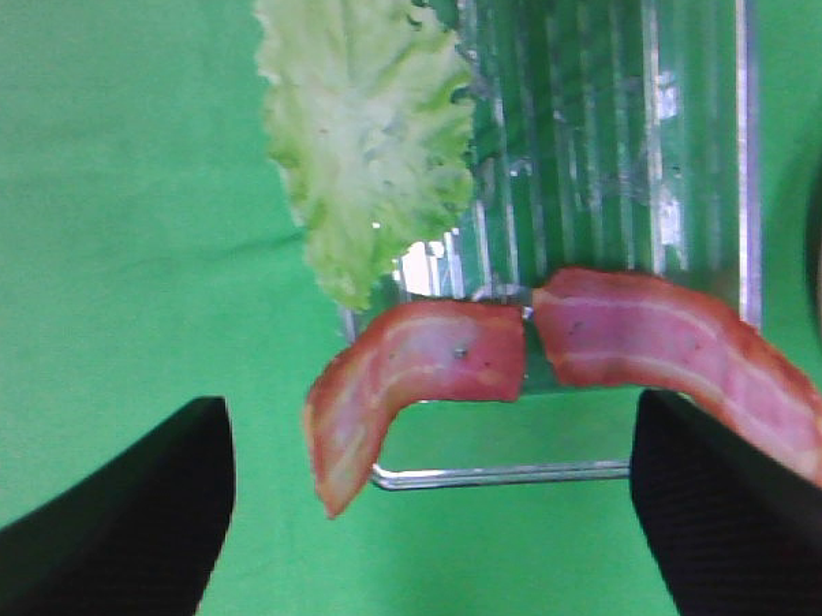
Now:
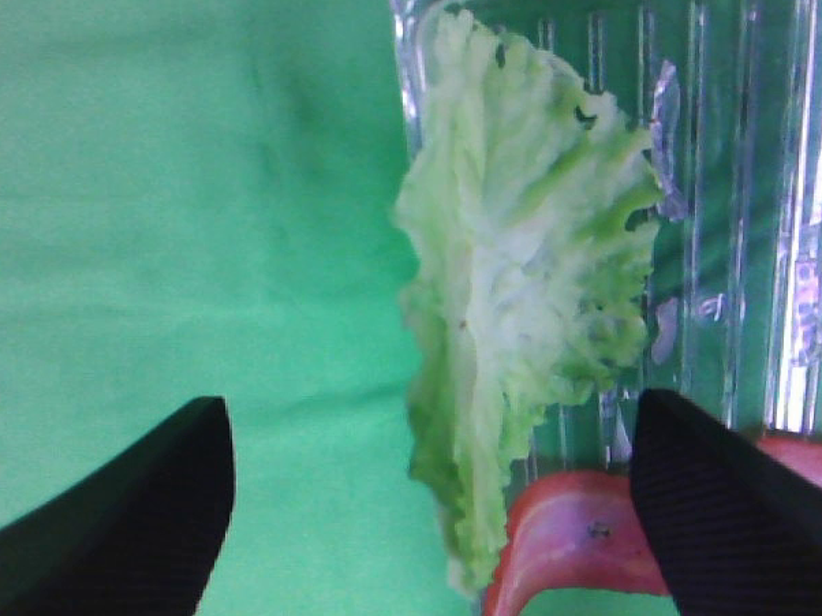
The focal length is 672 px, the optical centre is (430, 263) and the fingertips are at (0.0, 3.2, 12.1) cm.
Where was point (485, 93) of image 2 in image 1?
out of view
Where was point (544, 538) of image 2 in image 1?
[416, 353]
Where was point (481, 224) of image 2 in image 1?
[348, 91]
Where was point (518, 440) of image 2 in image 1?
[388, 261]
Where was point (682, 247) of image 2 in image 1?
[492, 121]
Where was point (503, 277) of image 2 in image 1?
[368, 135]
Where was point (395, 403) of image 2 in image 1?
[304, 247]
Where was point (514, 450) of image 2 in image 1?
[385, 266]
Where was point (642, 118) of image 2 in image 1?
[454, 24]
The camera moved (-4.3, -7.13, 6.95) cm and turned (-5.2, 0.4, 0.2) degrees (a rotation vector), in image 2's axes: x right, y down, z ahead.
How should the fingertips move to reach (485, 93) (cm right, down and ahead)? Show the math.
In image 1: out of view, so can't triangulate
Depth by eye: about 15.1 cm
Right of the camera = (x - centre x) * depth / focal length = (485 - 430) * 15.1 / 672 = 1.2 cm
Down from the camera = (y - centre y) * depth / focal length = (93 - 263) * 15.1 / 672 = -3.8 cm
Offset = (right, down, depth) - fingertips = (1.2, -3.8, 15.1) - (0.0, 3.2, 12.1) = (1.2, -7.0, 3.0) cm
Between the fingers? no
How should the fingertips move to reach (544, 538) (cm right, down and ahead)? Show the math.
In image 1: (416, 353)
Lens distortion: small
With the camera's turn undone = (416, 353) rotated by (5.2, -0.4, -0.2) degrees = (412, 292)
Disparity in y = 292 - 538 = -246 px
Pixels from centre = 292 - 263 = 29 px
Depth = (focal length * move down - pixels from centre * move ahead) / disparity = (672 * (-7.13) - 29 * 6.95) / (-246) = (-4791.36 - 201.55) / (-246) = -4992.91 / (-246) = 20.3 cm
Right of the camera = (x - centre x) * depth / focal length = (544 - 430) * 20.3 / 672 = 3.4 cm
Down from the camera = (y - centre y) * depth / focal length = (538 - 263) * 20.3 / 672 = 8.3 cm
Offset = (right, down, depth) - fingertips = (3.4, 8.3, 20.3) - (0.0, 3.2, 12.1) = (3.4, 5.1, 8.2) cm
Between the fingers? no
